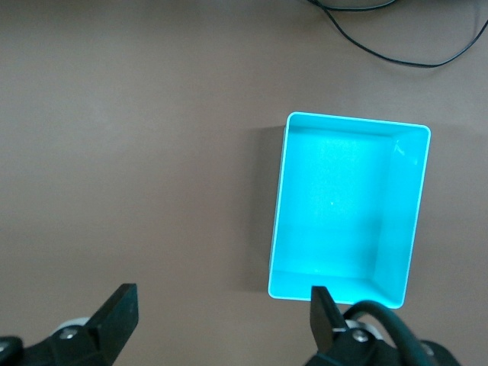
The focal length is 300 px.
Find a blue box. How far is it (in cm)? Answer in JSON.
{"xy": [351, 175], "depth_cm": 58.9}
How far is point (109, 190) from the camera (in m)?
0.593
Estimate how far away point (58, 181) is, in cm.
59.1
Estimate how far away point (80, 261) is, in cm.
60.8
